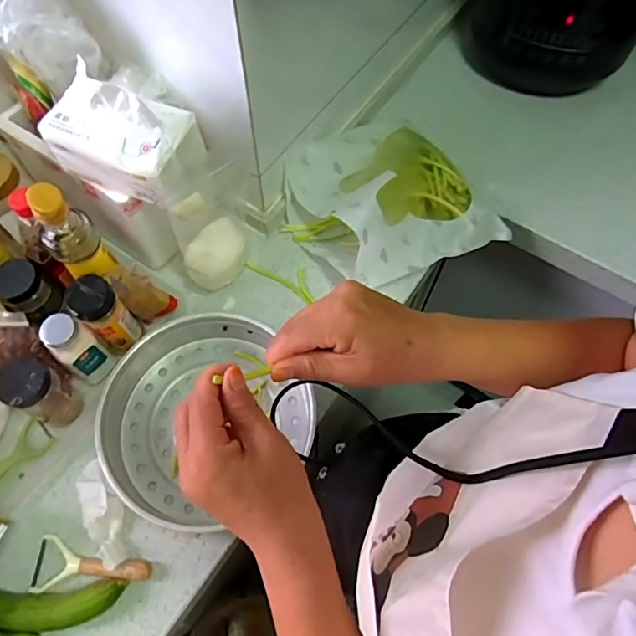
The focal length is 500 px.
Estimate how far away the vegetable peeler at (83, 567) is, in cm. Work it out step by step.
Opposite edges: (42, 538), (152, 568)
Real size ≈ 13.1 cm
Apparent size = √((152 − 42)² + (568 − 538)²) = 114 px
Distance from the camera = focal length × real size ÷ apparent size = 500 × 13.1 ÷ 114 = 57.5 cm
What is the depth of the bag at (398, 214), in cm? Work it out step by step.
Opposite edges: (288, 160), (509, 239)
Real size ≈ 34.5 cm
Apparent size = √((509 − 288)² + (239 − 160)²) = 235 px
Distance from the camera = focal length × real size ÷ apparent size = 500 × 34.5 ÷ 235 = 73.4 cm
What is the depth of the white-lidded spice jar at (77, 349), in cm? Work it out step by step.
Opposite edges: (46, 317), (105, 377)
Real size ≈ 10.8 cm
Apparent size = √((105 − 46)² + (377 − 317)²) = 84 px
Distance from the camera = focal length × real size ÷ apparent size = 500 × 10.8 ÷ 84 = 64.3 cm
